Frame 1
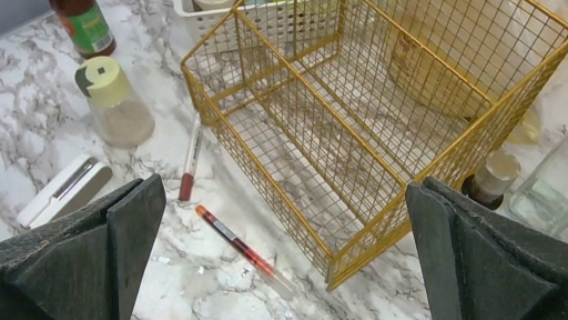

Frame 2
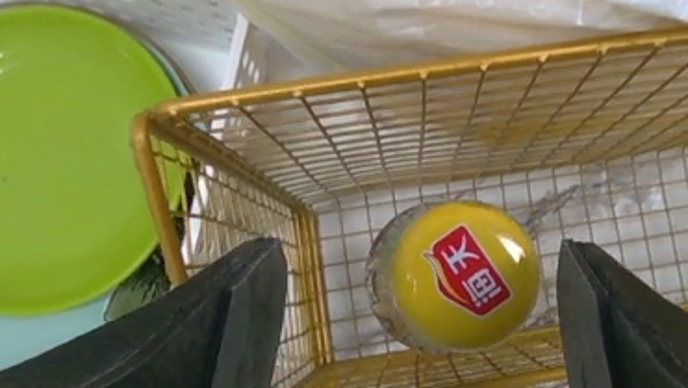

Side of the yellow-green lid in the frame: right.
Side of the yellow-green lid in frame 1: left.
